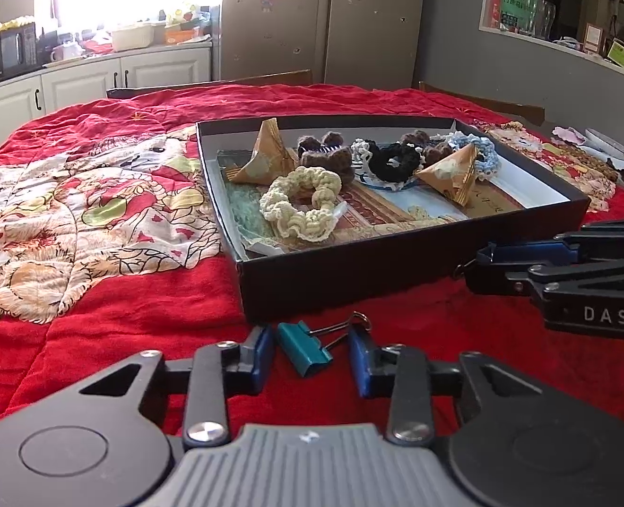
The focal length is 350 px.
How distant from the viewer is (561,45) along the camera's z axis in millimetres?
829

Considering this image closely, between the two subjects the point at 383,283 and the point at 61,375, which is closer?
the point at 61,375

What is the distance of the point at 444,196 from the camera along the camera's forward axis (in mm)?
292

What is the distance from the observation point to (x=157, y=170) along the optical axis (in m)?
0.304

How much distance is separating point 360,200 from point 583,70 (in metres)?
1.100

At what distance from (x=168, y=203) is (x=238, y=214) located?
65 mm

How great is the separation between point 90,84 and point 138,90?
1.129m

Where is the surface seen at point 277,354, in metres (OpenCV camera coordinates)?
(-0.016, 0.047, 0.158)

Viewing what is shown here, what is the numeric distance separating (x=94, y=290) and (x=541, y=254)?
0.266m

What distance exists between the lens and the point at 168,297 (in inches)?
7.07

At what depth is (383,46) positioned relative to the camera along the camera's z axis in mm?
1370

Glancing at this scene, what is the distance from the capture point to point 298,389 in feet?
0.473

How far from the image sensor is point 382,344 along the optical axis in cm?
16.9

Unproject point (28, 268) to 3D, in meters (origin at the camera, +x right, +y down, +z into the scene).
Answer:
(-0.191, 0.011, 0.180)

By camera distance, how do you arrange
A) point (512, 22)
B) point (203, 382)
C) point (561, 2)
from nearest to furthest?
point (203, 382) → point (512, 22) → point (561, 2)

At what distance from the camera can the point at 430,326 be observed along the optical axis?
17.9 centimetres

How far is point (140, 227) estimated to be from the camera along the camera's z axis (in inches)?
8.64

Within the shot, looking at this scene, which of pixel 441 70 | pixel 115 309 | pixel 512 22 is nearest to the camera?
pixel 115 309

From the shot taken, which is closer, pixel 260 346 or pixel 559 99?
pixel 260 346

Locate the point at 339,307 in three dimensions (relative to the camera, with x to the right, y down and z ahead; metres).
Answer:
(0.014, 0.029, 0.186)

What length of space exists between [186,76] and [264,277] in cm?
170.9

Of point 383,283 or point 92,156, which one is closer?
point 383,283

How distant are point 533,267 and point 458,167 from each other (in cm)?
13.7
